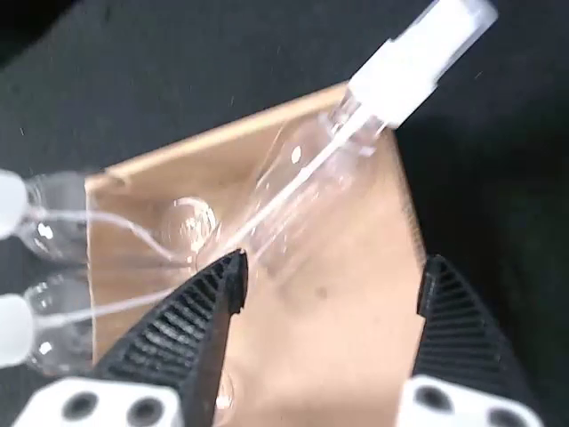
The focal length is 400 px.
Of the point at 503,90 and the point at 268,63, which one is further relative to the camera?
the point at 268,63

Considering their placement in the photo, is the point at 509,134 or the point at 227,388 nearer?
the point at 509,134

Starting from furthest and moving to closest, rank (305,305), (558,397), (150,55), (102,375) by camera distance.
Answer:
(150,55) > (305,305) > (558,397) > (102,375)

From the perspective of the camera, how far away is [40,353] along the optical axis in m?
0.152

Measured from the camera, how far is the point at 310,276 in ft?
0.658

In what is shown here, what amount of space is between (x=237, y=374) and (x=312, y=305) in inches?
2.18

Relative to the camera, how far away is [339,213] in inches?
7.80

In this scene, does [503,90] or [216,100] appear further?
[216,100]

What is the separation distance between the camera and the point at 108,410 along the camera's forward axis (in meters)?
0.075

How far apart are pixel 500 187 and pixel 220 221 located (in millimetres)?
142

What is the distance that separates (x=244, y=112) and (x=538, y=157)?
14.3 centimetres

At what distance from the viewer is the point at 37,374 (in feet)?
0.874

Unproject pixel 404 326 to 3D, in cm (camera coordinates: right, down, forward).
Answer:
(5.6, 5.3, 18.1)

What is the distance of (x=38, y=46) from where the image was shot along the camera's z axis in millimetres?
307

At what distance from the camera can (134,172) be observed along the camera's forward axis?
0.201 metres

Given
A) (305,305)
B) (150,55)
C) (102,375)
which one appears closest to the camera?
(102,375)

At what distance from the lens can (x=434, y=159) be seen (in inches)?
7.09

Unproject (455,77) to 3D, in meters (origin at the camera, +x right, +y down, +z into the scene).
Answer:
(0.078, -0.058, 0.180)

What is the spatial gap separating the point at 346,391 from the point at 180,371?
125mm

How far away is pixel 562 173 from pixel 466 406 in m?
0.125

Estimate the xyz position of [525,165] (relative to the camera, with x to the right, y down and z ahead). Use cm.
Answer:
(10.1, -1.8, 16.5)

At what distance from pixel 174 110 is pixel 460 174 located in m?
0.167

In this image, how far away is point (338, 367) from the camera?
19.0 centimetres
